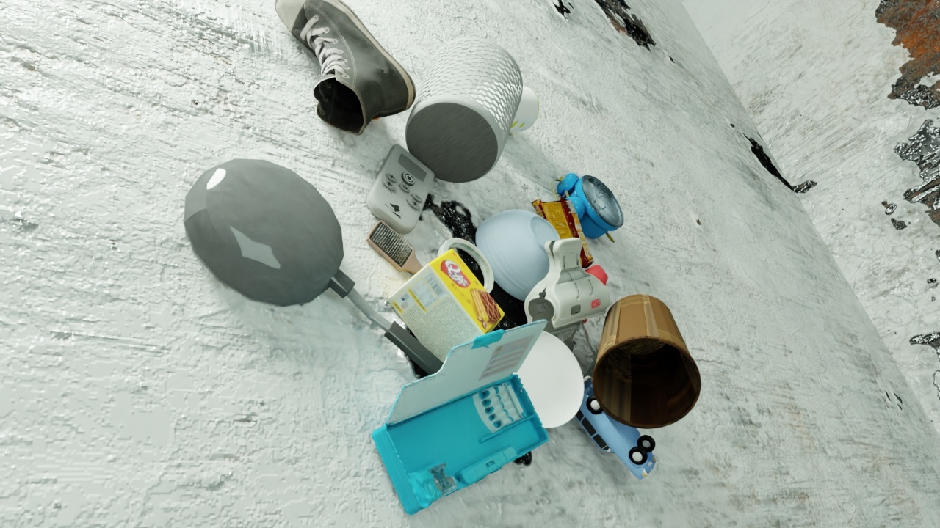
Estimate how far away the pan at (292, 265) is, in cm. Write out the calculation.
Edges: (220, 164), (430, 373)
True size ≈ 32.4 cm
Size in pixels = sqrt((430 - 220)^2 + (373 - 164)^2) = 296 px
Focal length ≈ 670 px
Distance from the camera = focal length * true size / size in pixels = 670 * 32.4 / 296 = 73.3 cm
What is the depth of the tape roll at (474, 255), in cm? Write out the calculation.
Edges: (440, 245), (494, 283)
True size ≈ 9.1 cm
Size in pixels = sqrt((494 - 440)^2 + (283 - 245)^2) = 66 px
Distance from the camera = focal length * true size / size in pixels = 670 * 9.1 / 66 = 92.4 cm
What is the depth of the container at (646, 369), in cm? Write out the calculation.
Edges: (646, 294), (646, 428)
True size ≈ 18.3 cm
Size in pixels = 428 - 294 = 134 px
Distance from the camera = focal length * true size / size in pixels = 670 * 18.3 / 134 = 91.5 cm
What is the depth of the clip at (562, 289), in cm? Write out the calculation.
Edges: (566, 238), (566, 339)
True size ≈ 14.4 cm
Size in pixels = 339 - 238 = 101 px
Distance from the camera = focal length * true size / size in pixels = 670 * 14.4 / 101 = 95.5 cm
